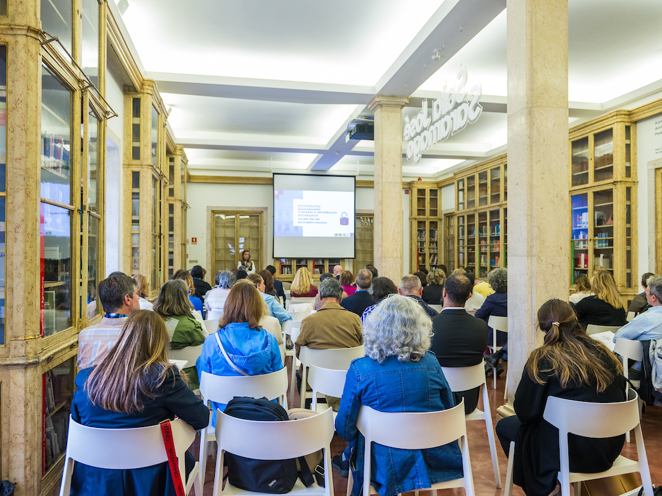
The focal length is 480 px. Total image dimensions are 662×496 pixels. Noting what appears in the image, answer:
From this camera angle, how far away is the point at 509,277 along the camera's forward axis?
12.7ft

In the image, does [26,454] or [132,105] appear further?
[132,105]

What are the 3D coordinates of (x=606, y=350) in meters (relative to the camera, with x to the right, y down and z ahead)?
(1.21, 0.45, 2.11)

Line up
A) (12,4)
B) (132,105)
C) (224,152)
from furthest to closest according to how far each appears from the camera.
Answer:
(224,152) > (132,105) > (12,4)

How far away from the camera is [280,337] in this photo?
3739mm

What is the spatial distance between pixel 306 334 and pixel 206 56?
4932 mm

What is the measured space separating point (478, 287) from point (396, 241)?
157cm

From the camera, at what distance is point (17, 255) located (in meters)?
2.43

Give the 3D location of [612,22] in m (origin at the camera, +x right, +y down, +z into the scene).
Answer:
(3.28, -2.63, 5.57)

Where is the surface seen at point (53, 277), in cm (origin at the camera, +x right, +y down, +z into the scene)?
(-161, 17, 284)

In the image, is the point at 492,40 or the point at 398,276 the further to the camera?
the point at 398,276

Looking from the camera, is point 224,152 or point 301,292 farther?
point 224,152

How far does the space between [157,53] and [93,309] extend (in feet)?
13.9

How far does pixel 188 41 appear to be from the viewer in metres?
6.26

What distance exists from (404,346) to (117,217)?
16.3 ft

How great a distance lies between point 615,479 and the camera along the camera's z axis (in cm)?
216

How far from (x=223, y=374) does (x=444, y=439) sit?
132 cm

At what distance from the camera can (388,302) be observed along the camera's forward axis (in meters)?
2.14

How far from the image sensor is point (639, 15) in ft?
17.7

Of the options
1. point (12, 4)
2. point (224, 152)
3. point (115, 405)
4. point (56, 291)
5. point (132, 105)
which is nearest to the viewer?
point (115, 405)

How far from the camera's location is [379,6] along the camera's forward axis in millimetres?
5387

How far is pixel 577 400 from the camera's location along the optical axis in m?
2.00

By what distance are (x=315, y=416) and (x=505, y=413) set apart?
2507mm
